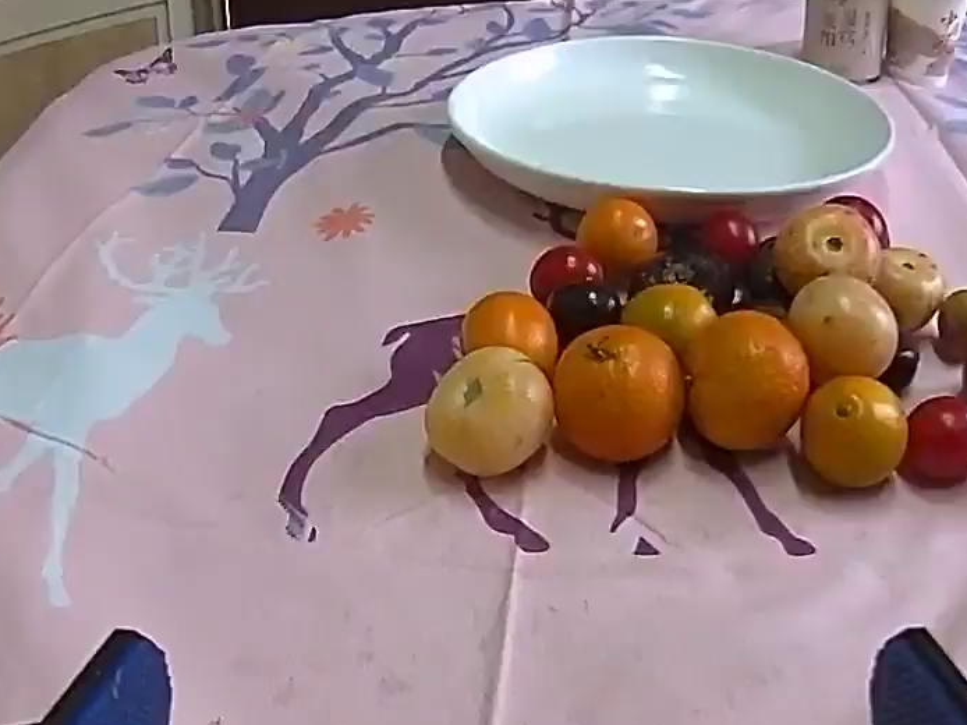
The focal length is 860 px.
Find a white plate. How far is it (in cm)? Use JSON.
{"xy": [689, 127], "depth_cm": 50.3}
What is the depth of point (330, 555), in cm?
26.5
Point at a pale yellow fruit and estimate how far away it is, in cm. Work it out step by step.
Location: (488, 417)
Edges: (443, 461), (536, 367)
Size in the image = √((536 − 443)² + (461 − 367)²) = 132 px
Actual size ≈ 4.3 cm
Distance from the camera = focal length × actual size / size in the image = 860 × 4.3 / 132 = 28.0 cm
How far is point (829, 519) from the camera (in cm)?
26.9
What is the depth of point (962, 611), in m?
0.233
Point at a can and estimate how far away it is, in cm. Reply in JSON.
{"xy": [845, 7], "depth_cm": 55.6}
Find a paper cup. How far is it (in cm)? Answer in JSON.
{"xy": [930, 2], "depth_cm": 53.8}
